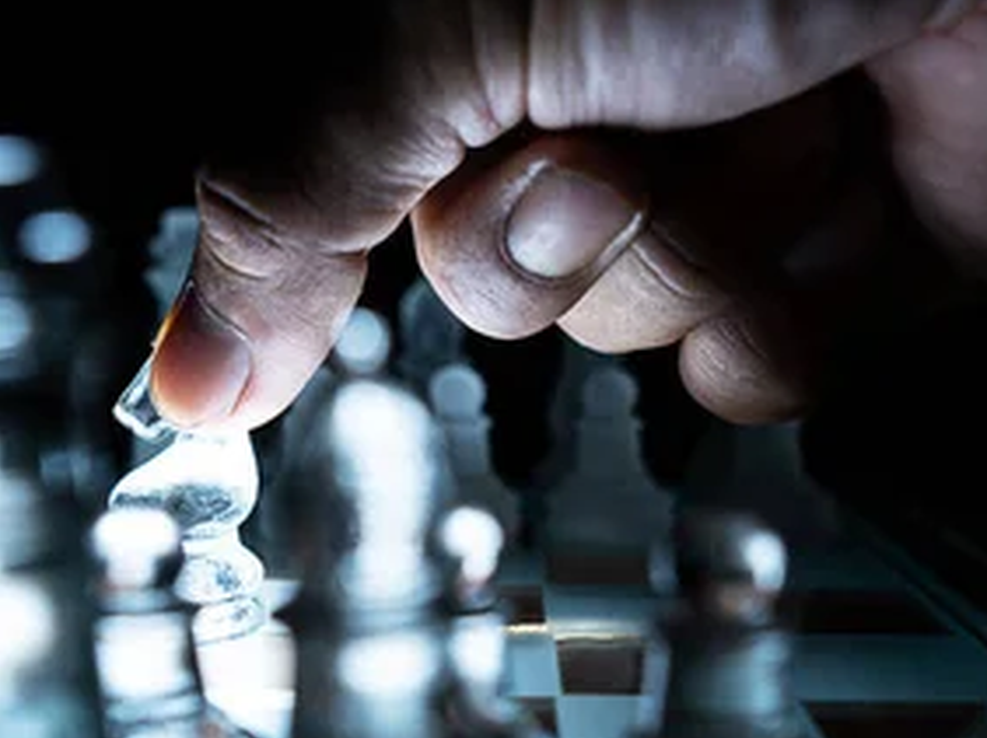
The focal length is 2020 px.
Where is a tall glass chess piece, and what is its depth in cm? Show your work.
Position in the image: (201, 512)
Edges: (145, 365), (246, 634)
Size in the image = √((246 - 145)² + (634 - 365)²) = 287 px
Physical size ≈ 3.4 cm
Distance from the camera = focal length × physical size / size in the image = 2020 × 3.4 / 287 = 23.9 cm
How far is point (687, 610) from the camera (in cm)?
17.1
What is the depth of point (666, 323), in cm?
27.4
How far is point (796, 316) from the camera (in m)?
0.273
